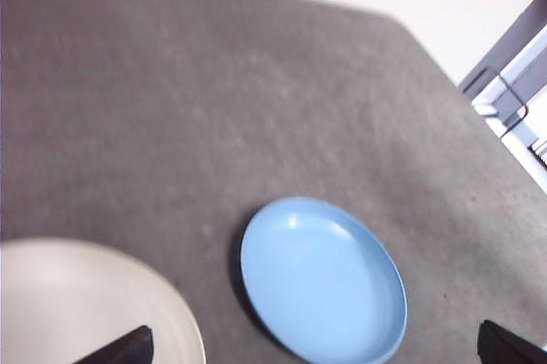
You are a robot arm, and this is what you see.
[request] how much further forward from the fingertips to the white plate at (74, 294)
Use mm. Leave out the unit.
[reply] 198
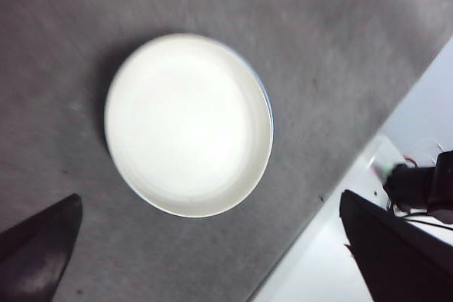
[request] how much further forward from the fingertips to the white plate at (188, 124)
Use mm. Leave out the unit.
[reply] 279
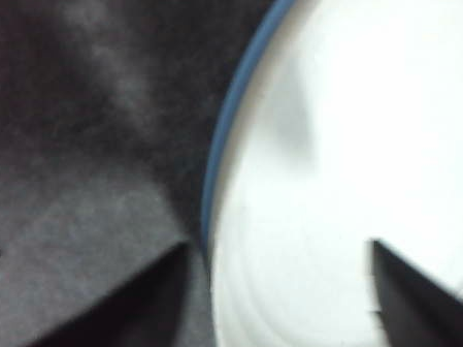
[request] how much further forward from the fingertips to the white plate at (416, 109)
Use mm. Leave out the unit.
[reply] 54
